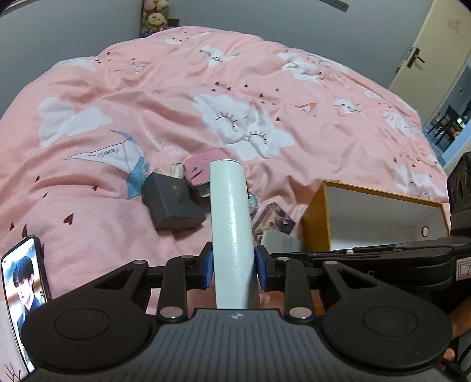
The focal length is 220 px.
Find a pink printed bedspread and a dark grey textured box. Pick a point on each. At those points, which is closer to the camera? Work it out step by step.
Pink printed bedspread: at (85, 132), depth ≈ 24.4 cm
Dark grey textured box: at (174, 208), depth ≈ 27.2 cm
Comparison: 24.4 < 27.2
Answer: pink printed bedspread
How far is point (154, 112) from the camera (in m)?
0.382
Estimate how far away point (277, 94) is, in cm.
56.4
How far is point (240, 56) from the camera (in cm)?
60.8
